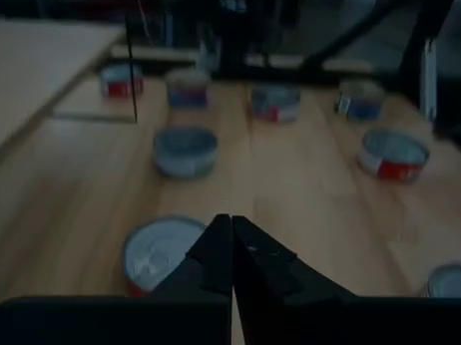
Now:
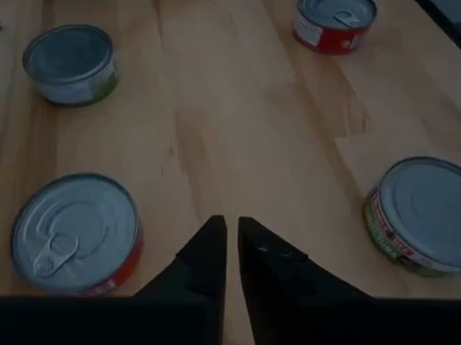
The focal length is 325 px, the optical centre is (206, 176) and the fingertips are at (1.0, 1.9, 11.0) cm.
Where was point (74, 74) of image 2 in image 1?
[185, 155]
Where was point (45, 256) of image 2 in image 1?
[144, 265]
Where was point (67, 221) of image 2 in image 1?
[164, 247]
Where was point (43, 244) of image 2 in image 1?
[144, 257]
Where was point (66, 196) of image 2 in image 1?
[164, 232]
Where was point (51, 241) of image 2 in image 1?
[150, 257]
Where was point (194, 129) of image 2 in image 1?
[266, 210]
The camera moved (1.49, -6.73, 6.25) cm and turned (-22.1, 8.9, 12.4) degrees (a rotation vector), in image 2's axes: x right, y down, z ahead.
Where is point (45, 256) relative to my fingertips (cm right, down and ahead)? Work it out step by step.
Match in image 1: (144, 265)
Lens distortion: small
Corrected for the turn = (144, 265) rotated by (22.1, -8.9, -12.4) degrees = (100, 156)
Parallax in y = 156 − 256 = -100 px
Pixels from centre = 156 − 176 = -20 px
Depth = (focal length × move down − pixels from centre × move ahead) / parallax = (325 × (-6.73) − (-20) × 6.25) / (-100) = (-2187.25 − (-125)) / (-100) = -2062.25 / (-100) = 20.6 cm
Right of the camera ≈ -10.3 cm
Down from the camera ≈ 5.2 cm
From the fingertips = (right, down, depth) − fingertips = (-10.3, 5.2, 20.6) − (1.0, 1.9, 11.0) = (-11.3, 3.3, 9.6) cm
If I closed now, would that point be between the fingertips? no
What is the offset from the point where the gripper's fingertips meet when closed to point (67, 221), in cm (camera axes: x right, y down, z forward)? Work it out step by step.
Match in image 1: (164, 247)
Lens distortion: small
Corrected for the turn = (164, 247) rotated by (22.1, -8.9, -12.4) degrees = (115, 134)
Parallax in y = 134 − 221 = -87 px
Pixels from centre = 134 − 176 = -42 px
Depth = (focal length × move down − pixels from centre × move ahead) / parallax = (325 × (-6.73) − (-42) × 6.25) / (-87) = (-2187.25 − (-262.5)) / (-87) = -1924.75 / (-87) = 22.1 cm
Right of the camera = (x − centre x) × depth / focal length = (67 − 206) × 22.1 / 325 = -9.5 cm
Down from the camera = (y − centre y) × depth / focal length = (221 − 176) × 22.1 / 325 = 3.1 cm
From the fingertips = (right, down, depth) − fingertips = (-9.5, 3.1, 22.1) − (1.0, 1.9, 11.0) = (-10.5, 1.2, 11.1) cm
If I closed now, would that point be between the fingertips? no
